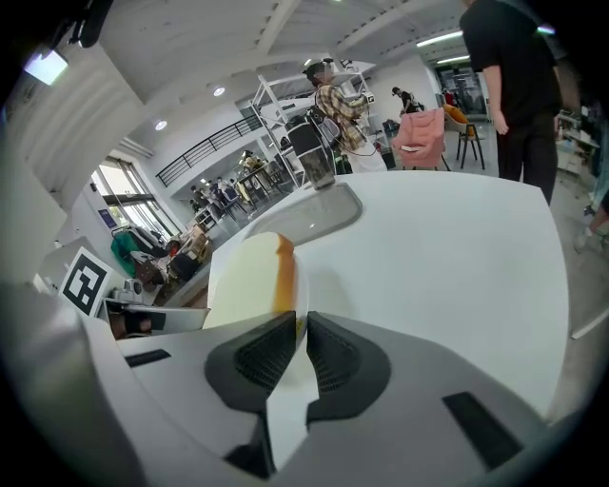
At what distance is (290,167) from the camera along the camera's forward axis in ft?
7.08

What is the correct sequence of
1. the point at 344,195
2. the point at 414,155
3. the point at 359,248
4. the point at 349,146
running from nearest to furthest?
1. the point at 359,248
2. the point at 344,195
3. the point at 349,146
4. the point at 414,155

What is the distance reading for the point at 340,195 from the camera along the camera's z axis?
38.0 cm

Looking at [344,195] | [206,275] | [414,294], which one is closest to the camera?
[414,294]

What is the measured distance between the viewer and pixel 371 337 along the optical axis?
2.53 inches

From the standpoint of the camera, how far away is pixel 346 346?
0.06 meters

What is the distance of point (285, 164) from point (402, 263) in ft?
7.76

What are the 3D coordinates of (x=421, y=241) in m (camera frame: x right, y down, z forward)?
(0.158, 0.000, 0.164)

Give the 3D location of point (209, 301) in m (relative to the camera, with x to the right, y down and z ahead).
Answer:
(-0.230, 0.146, 0.300)

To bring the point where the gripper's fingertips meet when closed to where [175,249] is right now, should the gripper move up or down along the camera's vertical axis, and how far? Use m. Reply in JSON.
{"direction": "down", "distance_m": 0.099}

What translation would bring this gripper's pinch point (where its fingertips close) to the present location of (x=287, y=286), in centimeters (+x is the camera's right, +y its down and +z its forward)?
(-0.7, -1.4, 1.4)

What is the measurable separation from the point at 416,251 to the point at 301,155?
0.43 meters

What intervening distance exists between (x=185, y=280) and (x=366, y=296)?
2.74 metres

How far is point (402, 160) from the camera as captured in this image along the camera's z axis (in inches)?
58.15

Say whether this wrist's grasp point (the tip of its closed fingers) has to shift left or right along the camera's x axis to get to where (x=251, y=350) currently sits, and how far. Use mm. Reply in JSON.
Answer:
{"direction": "left", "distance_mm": 19}

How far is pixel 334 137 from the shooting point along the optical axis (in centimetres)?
103.3

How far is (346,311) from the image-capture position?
0.15 meters

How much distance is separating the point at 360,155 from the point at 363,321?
1.31 m

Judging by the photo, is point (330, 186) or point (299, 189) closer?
point (330, 186)

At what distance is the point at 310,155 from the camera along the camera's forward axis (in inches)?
16.42

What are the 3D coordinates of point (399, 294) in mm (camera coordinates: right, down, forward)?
(102, 57, 133)

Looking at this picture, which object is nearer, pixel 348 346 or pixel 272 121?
pixel 348 346

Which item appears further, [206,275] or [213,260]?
[206,275]

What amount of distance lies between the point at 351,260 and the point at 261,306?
14.0 cm

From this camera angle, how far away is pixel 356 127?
956 millimetres

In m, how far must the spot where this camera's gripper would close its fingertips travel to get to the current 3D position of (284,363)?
0.04

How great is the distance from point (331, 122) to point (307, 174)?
0.92 m
